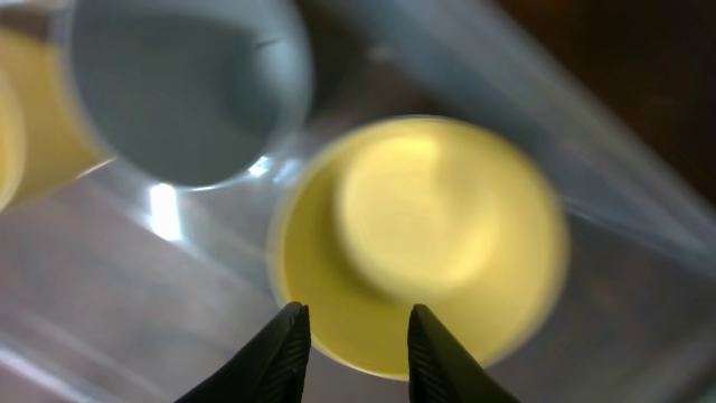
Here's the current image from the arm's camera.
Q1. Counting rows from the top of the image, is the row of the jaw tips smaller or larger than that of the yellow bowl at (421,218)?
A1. Larger

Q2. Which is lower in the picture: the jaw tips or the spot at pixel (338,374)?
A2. The spot at pixel (338,374)

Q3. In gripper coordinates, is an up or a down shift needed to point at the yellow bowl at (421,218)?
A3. Down

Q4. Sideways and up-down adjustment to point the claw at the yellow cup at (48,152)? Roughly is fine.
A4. Left: 12cm and up: 3cm

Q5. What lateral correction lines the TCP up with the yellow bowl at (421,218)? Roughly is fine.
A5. Right: 4cm

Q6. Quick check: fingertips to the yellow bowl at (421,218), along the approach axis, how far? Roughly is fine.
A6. 10cm

